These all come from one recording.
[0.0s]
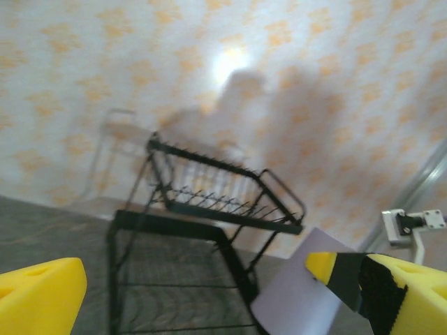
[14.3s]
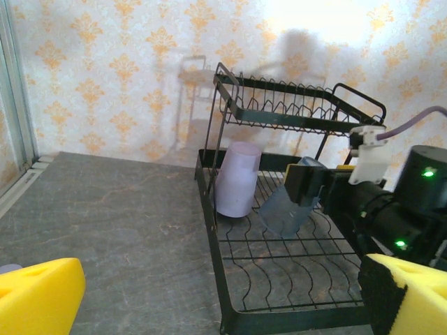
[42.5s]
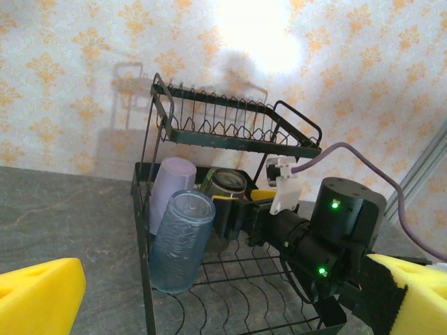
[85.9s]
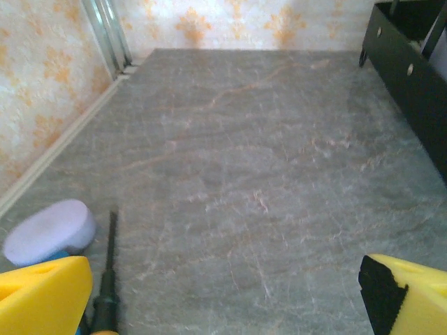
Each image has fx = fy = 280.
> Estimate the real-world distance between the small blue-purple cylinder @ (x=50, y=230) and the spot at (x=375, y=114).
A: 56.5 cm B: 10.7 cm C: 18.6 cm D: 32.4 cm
D
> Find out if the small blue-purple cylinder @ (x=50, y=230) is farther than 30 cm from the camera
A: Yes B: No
B
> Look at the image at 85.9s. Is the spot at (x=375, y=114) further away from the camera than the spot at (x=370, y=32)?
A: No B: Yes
A
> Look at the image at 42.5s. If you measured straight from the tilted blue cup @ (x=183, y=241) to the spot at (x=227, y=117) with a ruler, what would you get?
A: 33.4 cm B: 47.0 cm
A
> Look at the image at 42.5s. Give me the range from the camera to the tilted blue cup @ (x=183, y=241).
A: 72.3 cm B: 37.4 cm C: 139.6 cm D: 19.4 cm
B
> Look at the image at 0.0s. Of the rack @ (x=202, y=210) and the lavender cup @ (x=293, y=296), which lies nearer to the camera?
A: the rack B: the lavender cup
B
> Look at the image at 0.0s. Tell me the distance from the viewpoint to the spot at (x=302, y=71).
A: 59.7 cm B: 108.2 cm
A
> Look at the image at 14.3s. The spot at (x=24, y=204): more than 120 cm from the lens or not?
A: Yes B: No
B
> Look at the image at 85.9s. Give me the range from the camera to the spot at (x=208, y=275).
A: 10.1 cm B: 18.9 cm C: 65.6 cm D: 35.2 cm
B
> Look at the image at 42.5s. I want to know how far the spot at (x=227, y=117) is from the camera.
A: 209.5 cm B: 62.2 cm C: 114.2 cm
B
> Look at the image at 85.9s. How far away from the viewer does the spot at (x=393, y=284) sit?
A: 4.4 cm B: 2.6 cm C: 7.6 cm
C
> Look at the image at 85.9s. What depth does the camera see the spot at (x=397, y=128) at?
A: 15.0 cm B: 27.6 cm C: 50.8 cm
B
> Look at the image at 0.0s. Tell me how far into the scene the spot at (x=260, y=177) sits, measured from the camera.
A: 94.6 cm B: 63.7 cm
B
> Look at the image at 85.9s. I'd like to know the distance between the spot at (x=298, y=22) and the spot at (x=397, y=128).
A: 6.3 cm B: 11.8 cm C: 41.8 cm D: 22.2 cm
D
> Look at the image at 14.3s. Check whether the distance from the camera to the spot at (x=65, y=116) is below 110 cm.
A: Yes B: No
A
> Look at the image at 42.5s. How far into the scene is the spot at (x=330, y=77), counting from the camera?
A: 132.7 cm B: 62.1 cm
B
